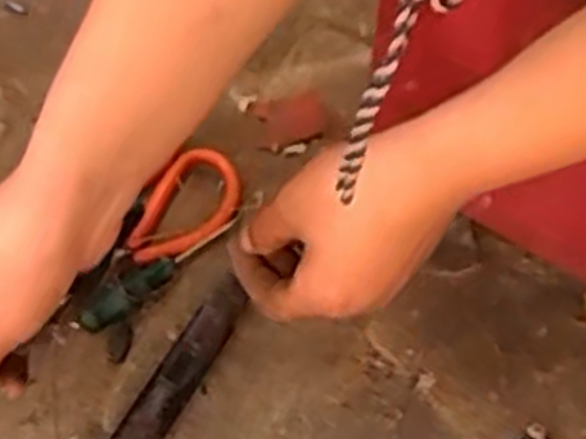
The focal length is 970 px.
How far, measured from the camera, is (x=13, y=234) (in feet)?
1.19

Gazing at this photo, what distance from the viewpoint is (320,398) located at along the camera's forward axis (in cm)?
55.7

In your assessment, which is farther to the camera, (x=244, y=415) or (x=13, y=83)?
(x=13, y=83)

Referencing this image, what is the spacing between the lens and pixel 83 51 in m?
0.36

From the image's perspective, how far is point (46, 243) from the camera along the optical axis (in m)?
0.37

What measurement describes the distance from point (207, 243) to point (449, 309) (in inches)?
6.09

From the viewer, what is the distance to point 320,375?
563mm

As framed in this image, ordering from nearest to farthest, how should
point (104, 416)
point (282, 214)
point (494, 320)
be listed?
point (282, 214), point (104, 416), point (494, 320)

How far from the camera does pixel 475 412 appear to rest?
0.57 m

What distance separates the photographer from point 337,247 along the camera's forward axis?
41.0 cm

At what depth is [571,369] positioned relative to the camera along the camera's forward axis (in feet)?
1.93

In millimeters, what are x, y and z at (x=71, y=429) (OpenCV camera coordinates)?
(-123, 116, 522)

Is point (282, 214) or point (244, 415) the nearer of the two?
point (282, 214)

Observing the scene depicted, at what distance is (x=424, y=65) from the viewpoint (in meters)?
0.53

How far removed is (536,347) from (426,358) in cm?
6.8

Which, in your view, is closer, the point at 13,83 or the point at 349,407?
the point at 349,407

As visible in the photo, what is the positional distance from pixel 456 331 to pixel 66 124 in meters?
0.32

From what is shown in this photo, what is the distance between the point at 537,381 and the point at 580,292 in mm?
77

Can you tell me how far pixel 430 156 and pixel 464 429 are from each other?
235 mm

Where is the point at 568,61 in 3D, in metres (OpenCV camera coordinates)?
(0.097, -0.055, 0.357)

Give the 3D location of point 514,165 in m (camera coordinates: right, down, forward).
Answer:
(0.083, -0.020, 0.374)

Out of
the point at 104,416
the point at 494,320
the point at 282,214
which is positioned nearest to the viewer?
the point at 282,214

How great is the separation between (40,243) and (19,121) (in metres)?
0.30
